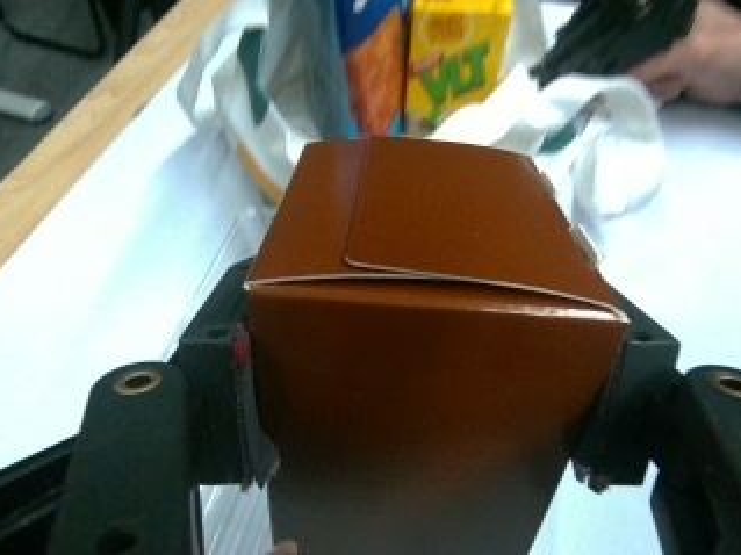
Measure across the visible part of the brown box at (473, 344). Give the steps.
Physical size ≈ 5.3 cm
Opposite edges: (254, 344), (619, 344)
Apparent size = 619 − 254 = 365 px
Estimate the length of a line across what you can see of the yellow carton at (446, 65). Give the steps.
Physical size ≈ 6.1 cm
Opposite edges: (409, 63), (497, 69)
Apparent size = √((497 − 409)² + (69 − 63)²) = 88 px
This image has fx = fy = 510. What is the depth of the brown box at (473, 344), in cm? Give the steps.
Distance from the camera = focal length × physical size / apparent size = 510 × 5.3 / 365 = 7.4 cm
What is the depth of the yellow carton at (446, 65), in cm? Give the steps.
Distance from the camera = focal length × physical size / apparent size = 510 × 6.1 / 88 = 35.4 cm
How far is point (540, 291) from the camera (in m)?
0.072
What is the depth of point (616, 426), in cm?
7.9
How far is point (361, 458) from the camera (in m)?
0.087
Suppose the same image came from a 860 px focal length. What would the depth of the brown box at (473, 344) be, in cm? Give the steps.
Distance from the camera = focal length × physical size / apparent size = 860 × 5.3 / 365 = 12.5 cm
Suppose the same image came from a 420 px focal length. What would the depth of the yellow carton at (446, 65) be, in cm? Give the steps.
Distance from the camera = focal length × physical size / apparent size = 420 × 6.1 / 88 = 29.1 cm
